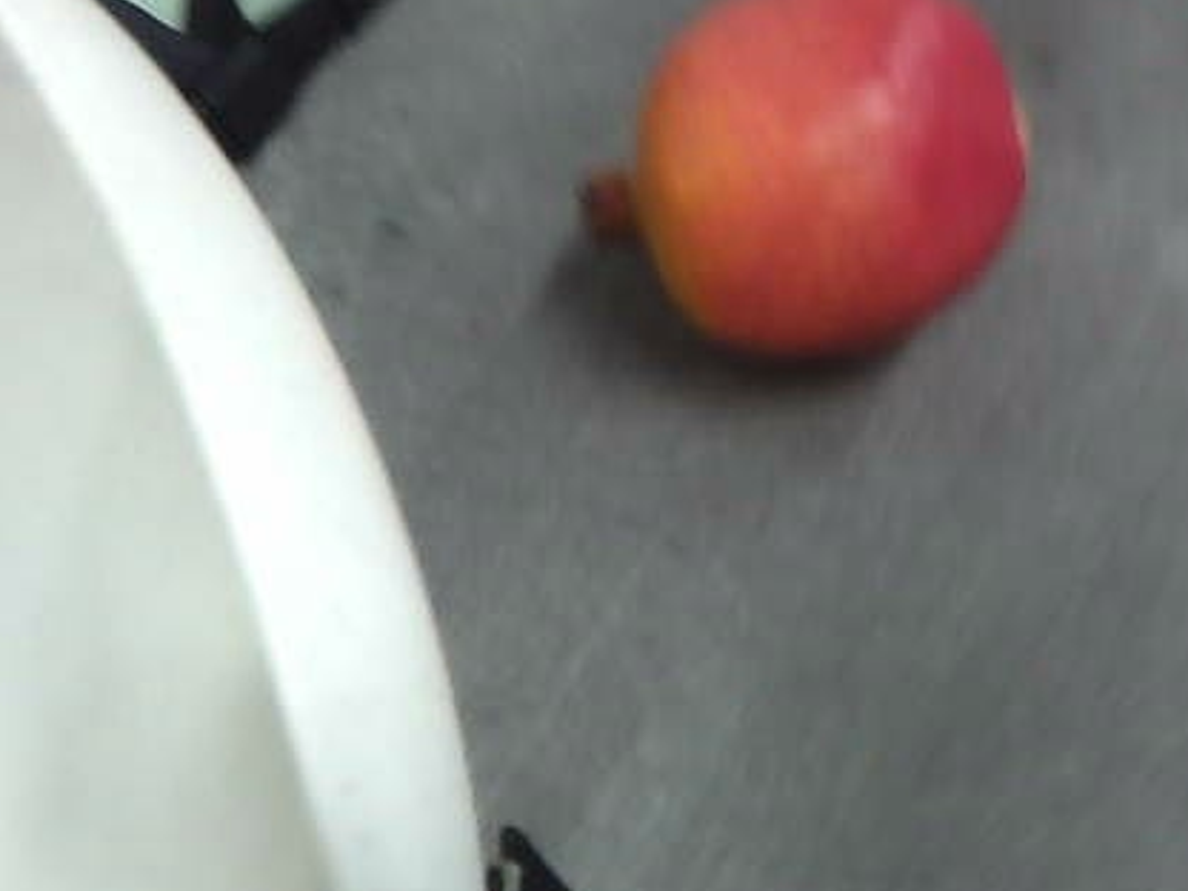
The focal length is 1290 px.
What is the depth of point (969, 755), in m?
0.257
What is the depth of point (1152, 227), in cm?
29.8
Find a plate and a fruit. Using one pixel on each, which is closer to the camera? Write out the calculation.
Plate: at (87, 703), depth ≈ 18.6 cm
Fruit: at (823, 184), depth ≈ 24.7 cm
Depths: 18.6 < 24.7
Answer: plate
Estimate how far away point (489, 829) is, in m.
0.272
